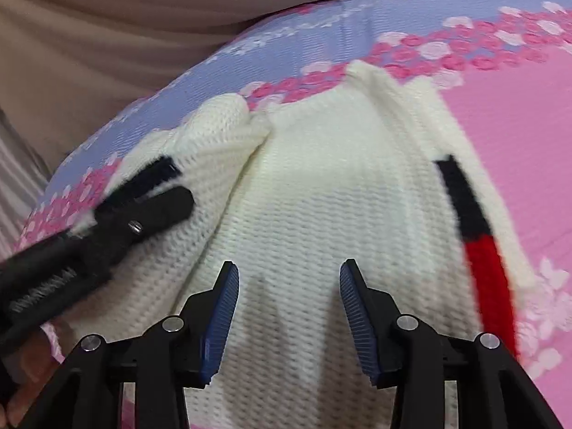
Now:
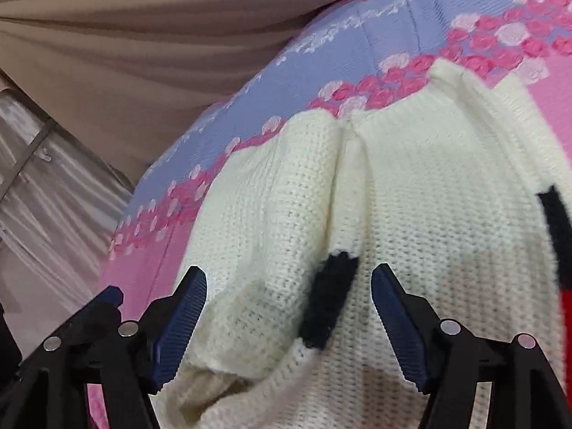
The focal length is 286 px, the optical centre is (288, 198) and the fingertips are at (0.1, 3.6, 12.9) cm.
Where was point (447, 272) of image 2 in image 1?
[344, 231]
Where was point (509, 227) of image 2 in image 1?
[408, 191]
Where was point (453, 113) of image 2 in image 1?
[363, 104]
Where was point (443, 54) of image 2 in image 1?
[363, 60]
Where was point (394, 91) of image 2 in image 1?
[310, 91]
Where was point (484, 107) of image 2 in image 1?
[392, 97]
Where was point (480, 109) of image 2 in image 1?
[388, 99]
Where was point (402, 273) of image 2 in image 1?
[300, 239]
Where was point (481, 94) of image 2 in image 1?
[391, 87]
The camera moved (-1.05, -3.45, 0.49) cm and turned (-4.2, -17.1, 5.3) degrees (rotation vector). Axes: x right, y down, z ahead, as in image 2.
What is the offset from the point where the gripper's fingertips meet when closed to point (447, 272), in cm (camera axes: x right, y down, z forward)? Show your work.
Match in image 1: (344, 231)
Lens distortion: too large to triangulate
Estimated depth: about 12.4 cm
Right of the camera: about 8.0 cm
Down from the camera: about 3.7 cm
From the fingertips = (right, down, depth) - fingertips = (8.0, 3.7, 12.4) - (0.1, 3.6, 12.9) = (7.9, 0.1, -0.5) cm
Between the fingers? no
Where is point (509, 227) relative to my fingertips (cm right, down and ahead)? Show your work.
Match in image 1: (408, 191)
Lens distortion: too large to triangulate
Estimated depth: about 11.0 cm
Right of the camera: about 11.0 cm
Down from the camera: about 1.4 cm
From the fingertips = (right, down, depth) - fingertips = (11.0, 1.4, 11.0) - (0.1, 3.6, 12.9) = (10.9, -2.2, -1.9) cm
Between the fingers? no
